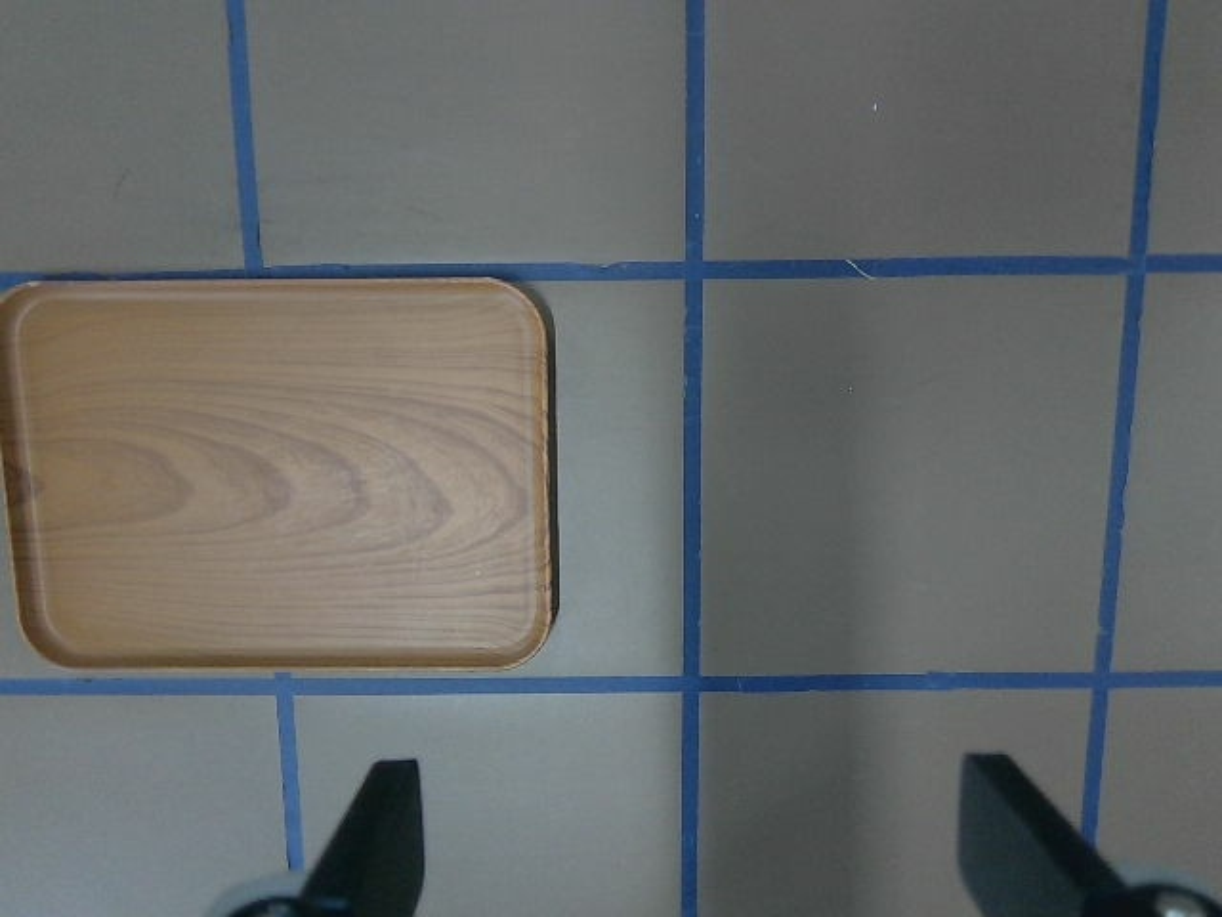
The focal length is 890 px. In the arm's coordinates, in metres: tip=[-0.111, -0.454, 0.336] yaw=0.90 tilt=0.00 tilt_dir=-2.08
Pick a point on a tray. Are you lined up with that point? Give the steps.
Tray: at (279, 469)
Where the gripper would land: (645, 492)
Error right in the image: about -0.208 m
Error up in the image: about 0.018 m
Image right, in the arm's axes = (cos(yaw), sin(yaw)) = (cos(0.90), sin(0.90)) = (0.622, 0.783)
Image up, in the arm's axes = (-sin(yaw), cos(yaw)) = (-0.783, 0.622)
Move = error right * image right + error up * image up = -0.208 * (0.622, 0.783) + 0.018 * (-0.783, 0.622) = (-0.143, -0.152) m
New position = tip + move = (-0.111, -0.454) + (-0.143, -0.152) = (-0.254, -0.606) m
Length of the move = sqrt((-0.143)^2 + (-0.152)^2) = 0.209 m
Lined up (within 0.02 m)? 0.209 >= 0.02, so no
